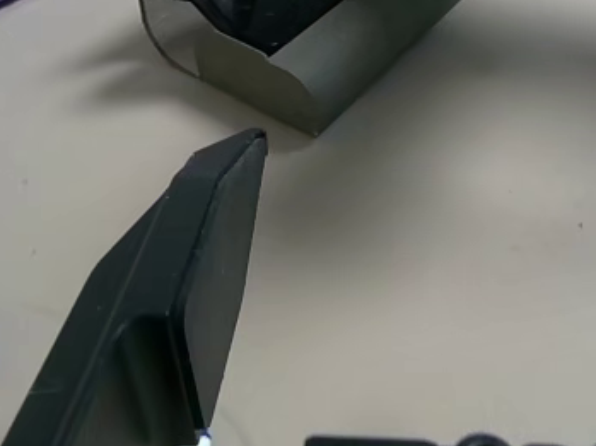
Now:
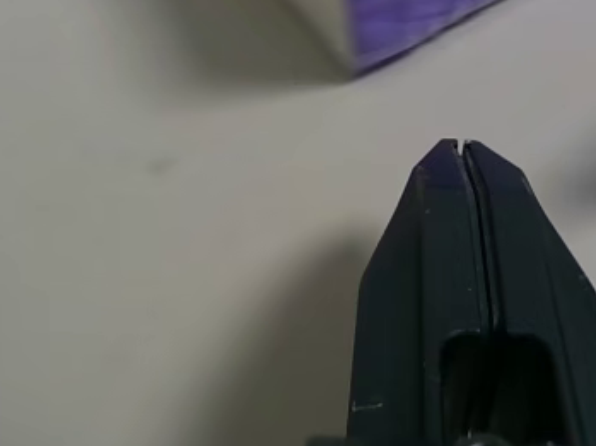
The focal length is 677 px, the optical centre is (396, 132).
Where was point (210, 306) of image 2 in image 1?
out of view
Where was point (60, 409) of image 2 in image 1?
out of view
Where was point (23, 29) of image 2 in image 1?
out of view
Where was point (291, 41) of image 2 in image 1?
out of view
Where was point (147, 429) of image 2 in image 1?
out of view
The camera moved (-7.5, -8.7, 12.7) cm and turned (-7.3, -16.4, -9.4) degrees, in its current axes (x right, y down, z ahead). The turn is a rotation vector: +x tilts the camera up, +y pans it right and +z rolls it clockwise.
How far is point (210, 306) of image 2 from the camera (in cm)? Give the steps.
Match in image 1: out of view, so can't triangulate
Depth by eye ~ 14.1 cm
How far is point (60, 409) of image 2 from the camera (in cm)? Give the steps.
Match in image 1: out of view, so can't triangulate
Depth by eye ~ 13.0 cm
